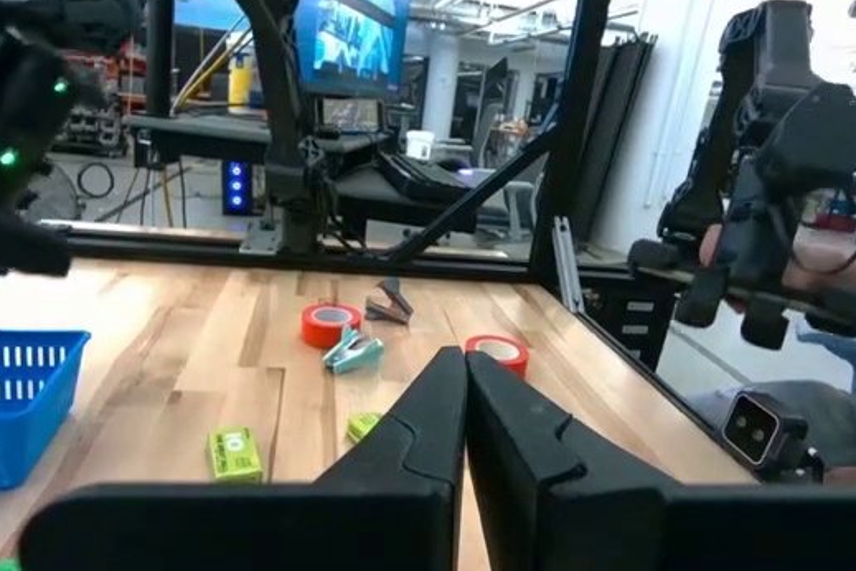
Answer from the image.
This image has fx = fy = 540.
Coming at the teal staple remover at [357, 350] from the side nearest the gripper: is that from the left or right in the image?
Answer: Right
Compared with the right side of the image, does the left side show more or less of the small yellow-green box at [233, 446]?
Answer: More
